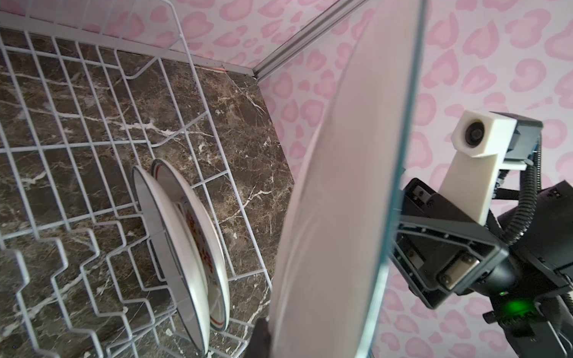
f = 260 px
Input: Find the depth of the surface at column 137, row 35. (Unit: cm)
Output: about 45.5 cm
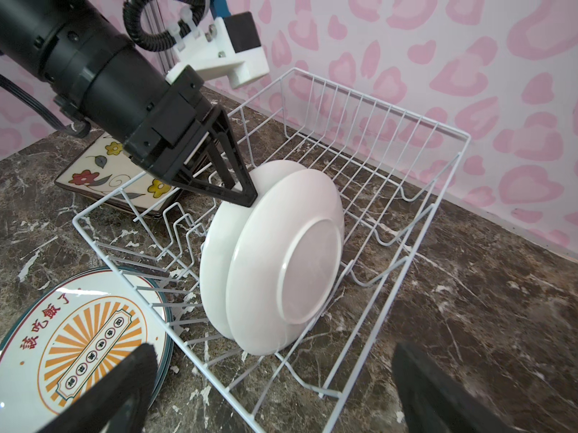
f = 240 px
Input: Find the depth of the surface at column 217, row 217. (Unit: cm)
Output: about 20.9 cm
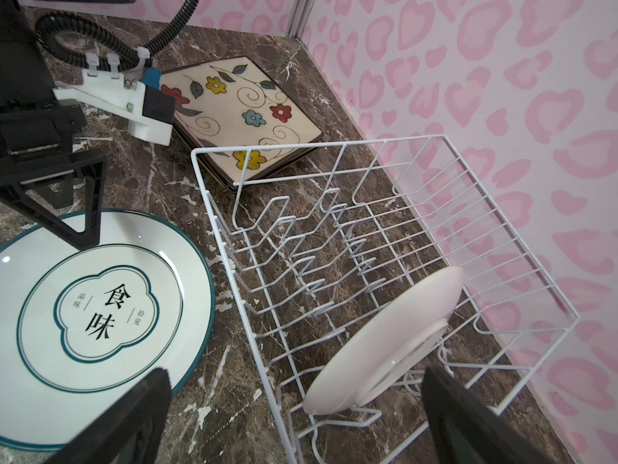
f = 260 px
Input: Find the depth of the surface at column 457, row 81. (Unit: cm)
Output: about 45.8 cm
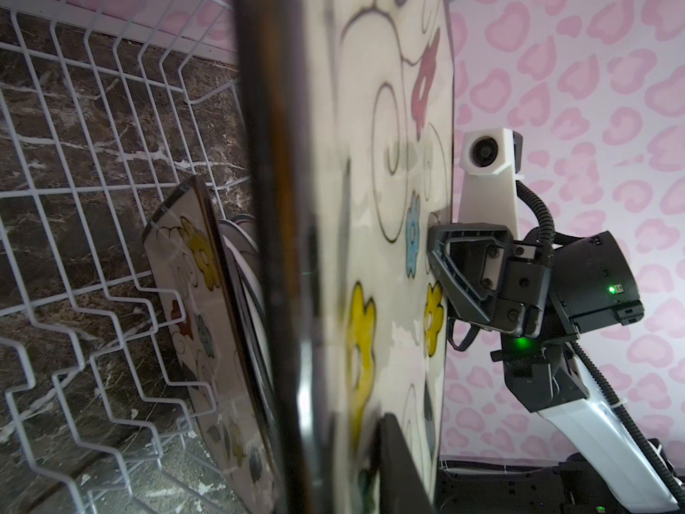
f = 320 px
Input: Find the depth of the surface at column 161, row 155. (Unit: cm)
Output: about 38.2 cm
